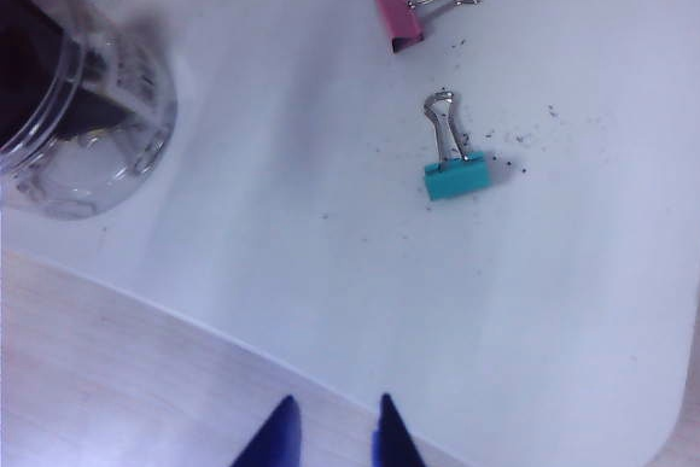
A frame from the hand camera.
With a gradient filter shading the lower part of the frame, which of the teal clip at (458, 173) or the pink clip at (404, 19) receives heavier shading?
a) the teal clip
b) the pink clip
a)
In an upside-down mirrored copy of this picture, flipped only top to bottom, which half holds the teal clip at (458, 173): right or left?
a) right
b) left
a)
